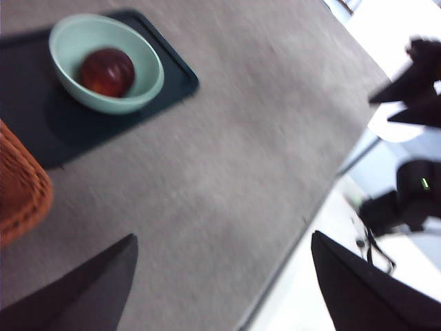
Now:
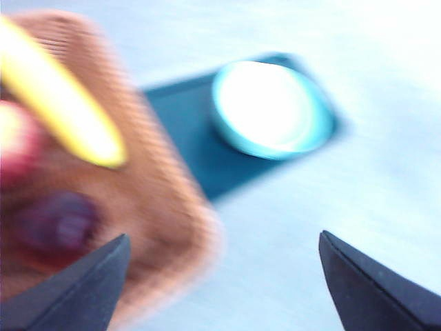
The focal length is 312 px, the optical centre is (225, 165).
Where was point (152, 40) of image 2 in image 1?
out of view
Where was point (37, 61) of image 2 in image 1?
out of view
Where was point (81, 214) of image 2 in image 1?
out of view
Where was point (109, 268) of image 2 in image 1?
on the gripper
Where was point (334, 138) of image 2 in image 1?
[195, 96]
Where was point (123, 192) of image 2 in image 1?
out of view
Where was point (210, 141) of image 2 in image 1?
[61, 102]
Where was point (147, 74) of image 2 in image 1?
out of view
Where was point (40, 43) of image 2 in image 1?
out of view
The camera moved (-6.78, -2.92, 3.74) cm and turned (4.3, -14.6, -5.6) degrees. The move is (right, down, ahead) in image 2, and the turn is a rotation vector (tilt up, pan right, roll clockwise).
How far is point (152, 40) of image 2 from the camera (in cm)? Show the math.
In image 1: out of view, so can't triangulate
Depth by eye ≈ 42.1 cm
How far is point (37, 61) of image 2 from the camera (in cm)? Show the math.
In image 1: out of view, so can't triangulate
Depth by eye ≈ 27.1 cm
